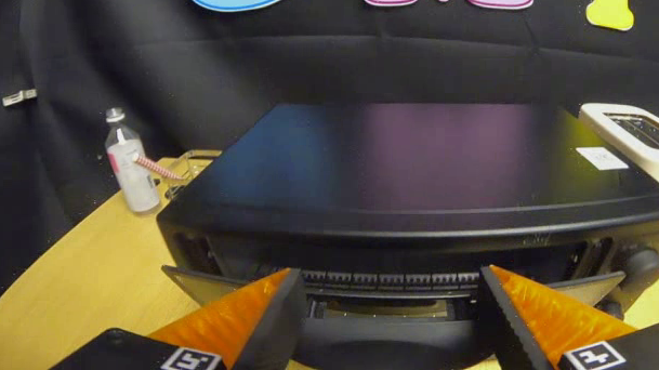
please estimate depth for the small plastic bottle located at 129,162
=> 471 millimetres
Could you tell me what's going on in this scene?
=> A gripper with orange-lined fingers is facing a large, boxy black machine on a light wooden table. A bottle stands to the left and a white device with a dark panel rests at the right. Black fabric hangs behind, with some colorful shapes along the top.
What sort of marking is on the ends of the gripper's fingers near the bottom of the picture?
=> Each has a square black-and-white tag with a simple symbol on it.
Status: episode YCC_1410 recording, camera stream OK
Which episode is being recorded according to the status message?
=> Episode YCC_1410
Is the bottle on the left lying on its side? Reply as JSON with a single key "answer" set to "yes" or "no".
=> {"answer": "no"}
